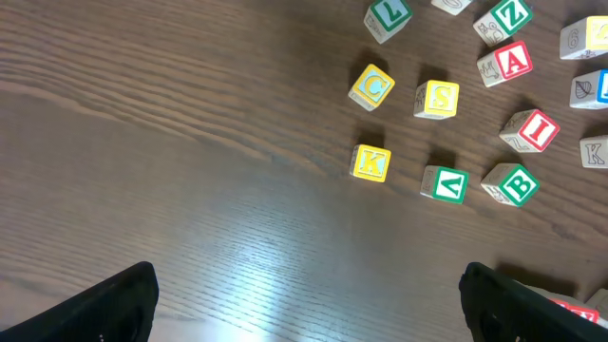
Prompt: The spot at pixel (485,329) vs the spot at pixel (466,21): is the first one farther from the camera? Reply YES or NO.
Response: NO

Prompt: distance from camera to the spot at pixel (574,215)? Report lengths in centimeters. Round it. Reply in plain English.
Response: Depth: 32 cm.

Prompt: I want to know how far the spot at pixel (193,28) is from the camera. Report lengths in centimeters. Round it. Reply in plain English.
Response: 31 cm.

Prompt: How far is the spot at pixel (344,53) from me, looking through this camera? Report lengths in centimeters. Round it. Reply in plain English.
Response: The camera is 31 cm from the spot at pixel (344,53).

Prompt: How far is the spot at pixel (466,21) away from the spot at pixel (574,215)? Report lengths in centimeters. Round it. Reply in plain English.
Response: Somewhere around 23 cm.

